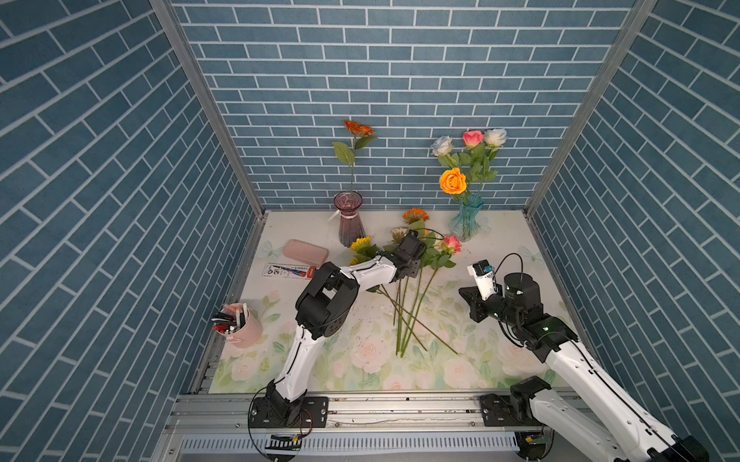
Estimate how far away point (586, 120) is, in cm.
93.2
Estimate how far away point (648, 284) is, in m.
0.712
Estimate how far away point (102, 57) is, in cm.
56.2
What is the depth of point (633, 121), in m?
0.757
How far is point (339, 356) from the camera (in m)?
0.849
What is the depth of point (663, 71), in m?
0.682
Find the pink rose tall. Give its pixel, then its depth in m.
(476, 161), 0.970 m
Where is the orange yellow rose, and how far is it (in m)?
(452, 181), 0.827 m
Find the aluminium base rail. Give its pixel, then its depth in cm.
(361, 428), 73.3 cm
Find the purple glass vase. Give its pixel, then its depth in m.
(349, 202), 1.011 m
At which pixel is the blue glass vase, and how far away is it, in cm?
(465, 225), 108.3 cm
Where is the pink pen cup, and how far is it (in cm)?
(239, 325), 82.3 cm
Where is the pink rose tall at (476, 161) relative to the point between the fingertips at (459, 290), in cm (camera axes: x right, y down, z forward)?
10.4, -40.8, 17.5
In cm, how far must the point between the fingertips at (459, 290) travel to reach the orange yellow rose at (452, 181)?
31.4
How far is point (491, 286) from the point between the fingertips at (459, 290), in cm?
12.0
